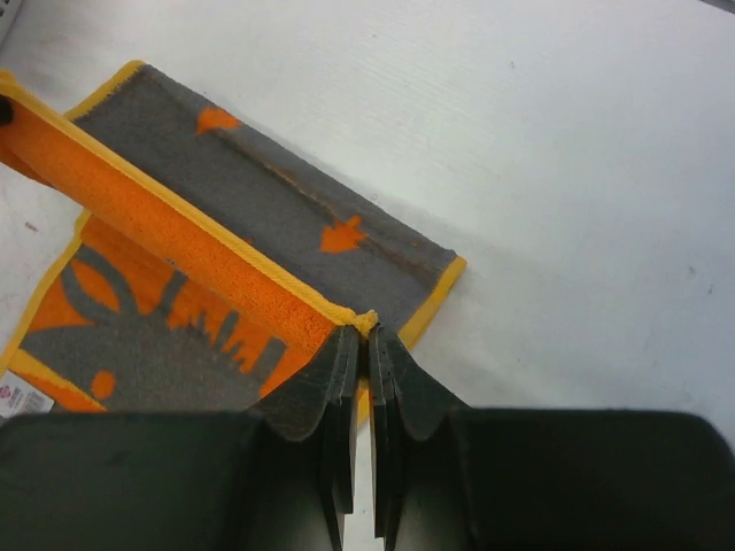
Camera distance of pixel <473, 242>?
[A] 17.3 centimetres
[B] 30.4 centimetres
[B]
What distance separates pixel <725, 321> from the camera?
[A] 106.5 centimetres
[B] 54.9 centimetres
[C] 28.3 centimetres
[C]
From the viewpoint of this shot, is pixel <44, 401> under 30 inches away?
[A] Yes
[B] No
[A]
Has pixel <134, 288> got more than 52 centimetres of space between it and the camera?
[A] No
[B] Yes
[A]
